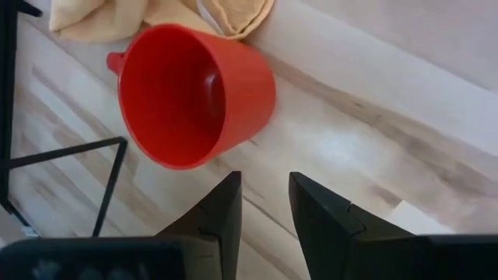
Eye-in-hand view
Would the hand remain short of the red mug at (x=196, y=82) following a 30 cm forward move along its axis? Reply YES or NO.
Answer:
NO
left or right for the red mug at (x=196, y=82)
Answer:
Left
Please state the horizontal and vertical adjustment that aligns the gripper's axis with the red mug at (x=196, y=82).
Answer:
5.6 cm to the left, then 2.6 cm up
